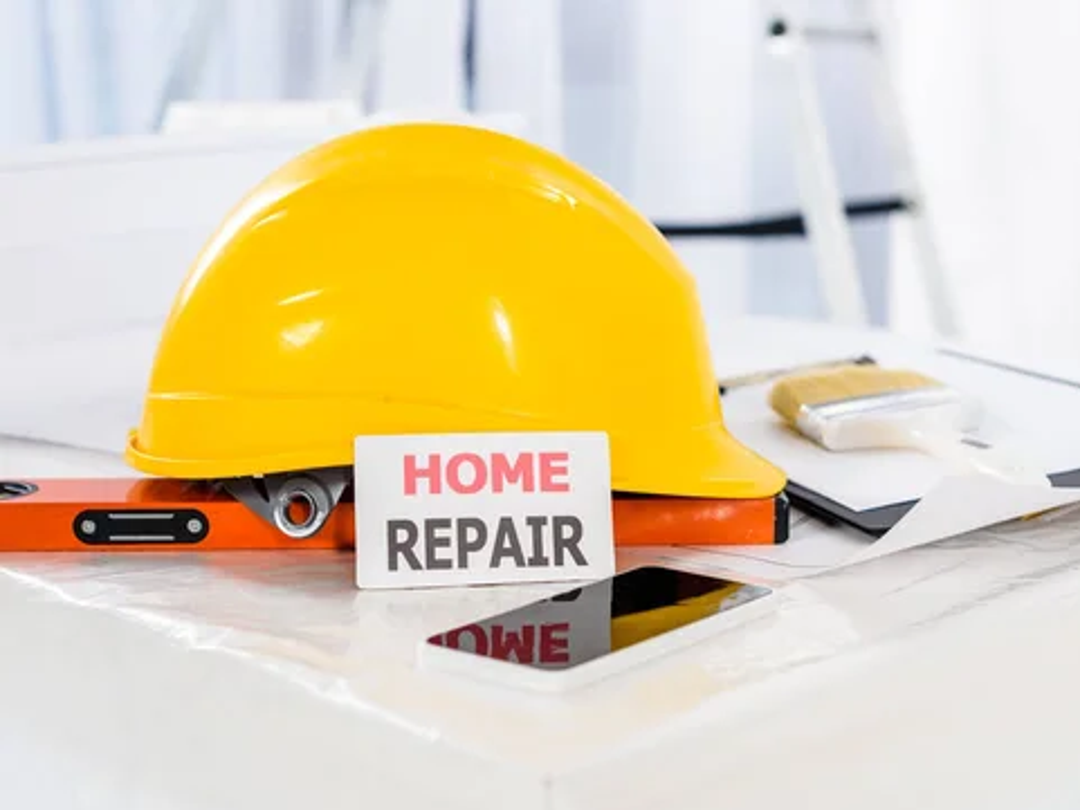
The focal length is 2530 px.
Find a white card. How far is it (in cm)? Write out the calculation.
Position in the image: (481, 510)
Edge pixels: (355, 512), (611, 505)
Apparent size = sqrt((611 - 355)**2 + (512 - 505)**2) = 256 px
Actual size ~ 9.8 cm
Distance from the camera = focal length * actual size / apparent size = 2530 * 9.8 / 256 = 96.9 cm
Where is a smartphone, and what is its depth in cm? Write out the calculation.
Position in the image: (598, 622)
Edge pixels: (423, 654), (769, 591)
Apparent size = sqrt((769 - 423)**2 + (654 - 591)**2) = 352 px
Actual size ~ 12.4 cm
Distance from the camera = focal length * actual size / apparent size = 2530 * 12.4 / 352 = 89.1 cm
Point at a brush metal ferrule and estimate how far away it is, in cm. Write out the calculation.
Position in the image: (872, 407)
Edge pixels: (795, 420), (959, 393)
Apparent size = sqrt((959 - 795)**2 + (420 - 393)**2) = 166 px
Actual size ~ 7.4 cm
Distance from the camera = focal length * actual size / apparent size = 2530 * 7.4 / 166 = 112.8 cm
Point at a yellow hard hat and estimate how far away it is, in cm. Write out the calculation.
Position in the image: (436, 321)
Edge pixels: (176, 308), (701, 330)
Apparent size = sqrt((701 - 176)**2 + (330 - 308)**2) = 525 px
Actual size ~ 20.6 cm
Distance from the camera = focal length * actual size / apparent size = 2530 * 20.6 / 525 = 99.3 cm
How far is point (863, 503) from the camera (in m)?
1.032
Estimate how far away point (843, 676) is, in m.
0.857
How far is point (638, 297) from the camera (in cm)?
100.2
